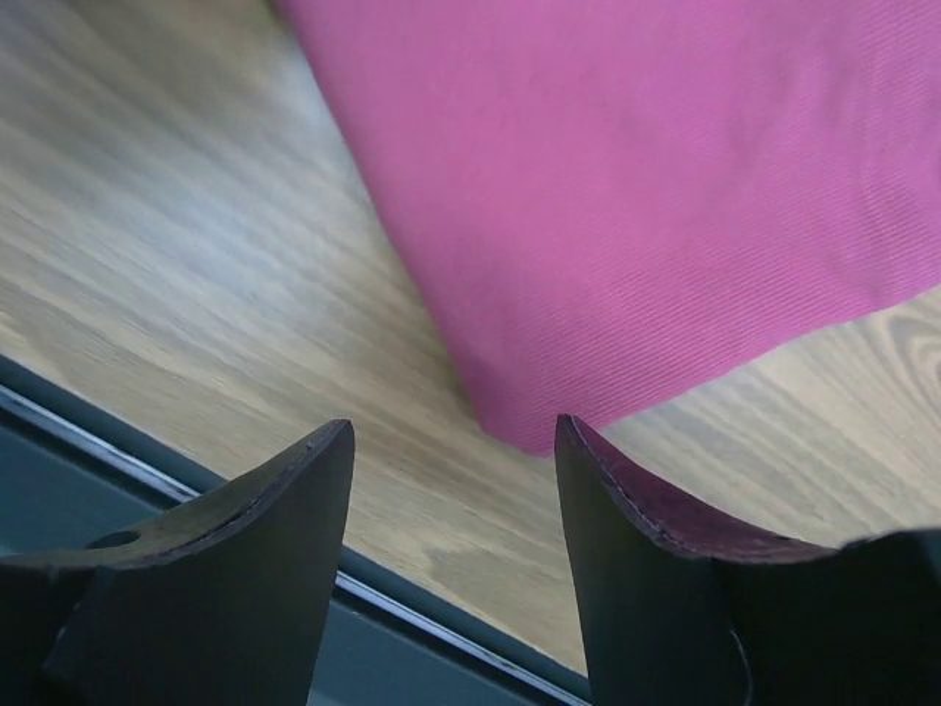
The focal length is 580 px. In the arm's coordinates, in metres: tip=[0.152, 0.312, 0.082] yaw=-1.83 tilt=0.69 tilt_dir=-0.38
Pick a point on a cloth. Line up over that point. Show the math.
Cloth: pixel (632, 194)
Spot straight below the gripper: (443, 383)
Error right in the picture ≈ 0.060 m
Error up in the picture ≈ 0.061 m
Picture right, in the arm's axes = (cos(yaw), sin(yaw)) = (cos(-1.83), sin(-1.83)) = (-0.256, -0.967)
Picture up, in the arm's axes = (-sin(yaw), cos(yaw)) = (0.967, -0.256)
Move = error right × picture right + error up × picture up = 0.060 × (-0.256, -0.967) + 0.061 × (0.967, -0.256) = (0.044, -0.074) m
Goal = tip + move = (0.152, 0.312) + (0.044, -0.074) = (0.196, 0.238) m
Distance to move = √(0.044² + (-0.074)²) = 0.086 m
Lined up before moving (within 0.02 m)? 0.086 ≥ 0.02, so no
